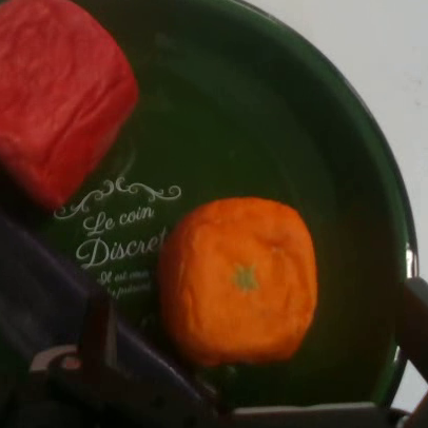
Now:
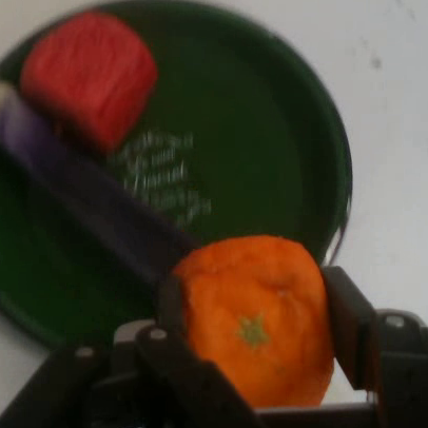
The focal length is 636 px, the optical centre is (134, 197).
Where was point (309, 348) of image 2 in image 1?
moved
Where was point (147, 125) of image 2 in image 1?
[116, 167]
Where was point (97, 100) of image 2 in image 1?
[41, 135]
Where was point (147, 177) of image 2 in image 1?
[110, 246]
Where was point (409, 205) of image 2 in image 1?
out of view
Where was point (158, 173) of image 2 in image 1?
[128, 240]
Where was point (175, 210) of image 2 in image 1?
[146, 297]
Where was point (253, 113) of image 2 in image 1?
[272, 162]
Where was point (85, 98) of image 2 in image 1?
[22, 130]
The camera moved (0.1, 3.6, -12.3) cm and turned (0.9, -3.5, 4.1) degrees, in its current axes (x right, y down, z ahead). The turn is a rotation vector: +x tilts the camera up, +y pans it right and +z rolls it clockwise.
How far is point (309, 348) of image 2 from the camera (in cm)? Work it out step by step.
Match in image 1: it moved, so can't triangulate
Depth ~ 16.1 cm
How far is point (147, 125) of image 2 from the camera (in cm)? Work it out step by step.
Match in image 1: (116, 167)
Lens distortion: small
With the camera's turn undone = (116, 167) rotated by (-0.9, 3.5, -4.1) degrees = (153, 177)
Disparity in y = 177 - 125 = 52 px
Pixels from centre = 177 - 197 = -20 px
Depth = (focal length * move down - pixels from centre * move ahead) / disparity = (636 * 3.6 - (-20) * (-12.3)) / 52 = (2289.6 - 246) / 52 = 2043.6 / 52 = 39.3 cm
